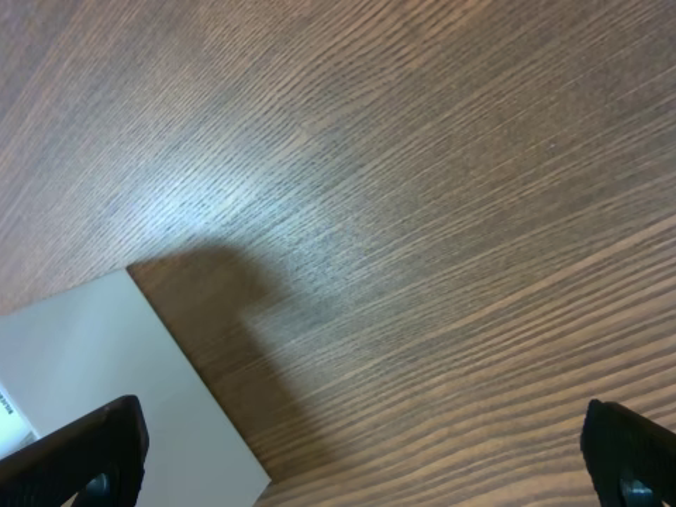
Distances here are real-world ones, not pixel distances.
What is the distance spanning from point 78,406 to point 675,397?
0.310m

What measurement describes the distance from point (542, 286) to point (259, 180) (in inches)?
6.43

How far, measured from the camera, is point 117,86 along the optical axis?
0.941ft

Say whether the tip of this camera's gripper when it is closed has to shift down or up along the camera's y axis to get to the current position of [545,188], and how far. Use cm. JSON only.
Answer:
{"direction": "up", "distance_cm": 6.5}

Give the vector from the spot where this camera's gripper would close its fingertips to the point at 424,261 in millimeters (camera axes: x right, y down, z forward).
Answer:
(38, -30, 144)

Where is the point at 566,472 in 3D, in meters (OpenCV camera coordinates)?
(0.126, 0.121, 0.240)

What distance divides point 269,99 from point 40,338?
0.182m

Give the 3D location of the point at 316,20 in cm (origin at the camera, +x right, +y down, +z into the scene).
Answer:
(-1.0, -11.5, 22.5)

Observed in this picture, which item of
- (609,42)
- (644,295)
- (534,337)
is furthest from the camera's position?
(534,337)

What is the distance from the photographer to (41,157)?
0.332 m

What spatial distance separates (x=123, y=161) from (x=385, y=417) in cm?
23.1

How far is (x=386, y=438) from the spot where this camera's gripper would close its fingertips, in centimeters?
20.6

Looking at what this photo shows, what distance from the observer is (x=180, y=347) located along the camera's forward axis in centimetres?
33.1

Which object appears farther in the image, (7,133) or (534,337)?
(7,133)

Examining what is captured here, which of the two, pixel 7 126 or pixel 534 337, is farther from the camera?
pixel 7 126

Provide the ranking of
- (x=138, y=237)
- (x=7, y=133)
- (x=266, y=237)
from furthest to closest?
(x=7, y=133)
(x=138, y=237)
(x=266, y=237)

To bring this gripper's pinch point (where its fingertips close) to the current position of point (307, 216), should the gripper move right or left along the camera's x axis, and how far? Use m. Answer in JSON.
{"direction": "left", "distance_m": 0.024}

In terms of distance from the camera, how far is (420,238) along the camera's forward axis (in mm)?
236

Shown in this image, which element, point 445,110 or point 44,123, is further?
point 44,123

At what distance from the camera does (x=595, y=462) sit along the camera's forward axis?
0.287 feet

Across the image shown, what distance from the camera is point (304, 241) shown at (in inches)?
10.43

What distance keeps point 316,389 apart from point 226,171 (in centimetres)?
14.6

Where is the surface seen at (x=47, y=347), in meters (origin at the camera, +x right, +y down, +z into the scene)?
(-0.159, 0.052, 0.264)

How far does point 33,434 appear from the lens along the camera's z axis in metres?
0.260

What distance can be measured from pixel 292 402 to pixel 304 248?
0.109m

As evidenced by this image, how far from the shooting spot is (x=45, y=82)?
310 millimetres

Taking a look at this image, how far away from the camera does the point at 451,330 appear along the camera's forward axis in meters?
0.244
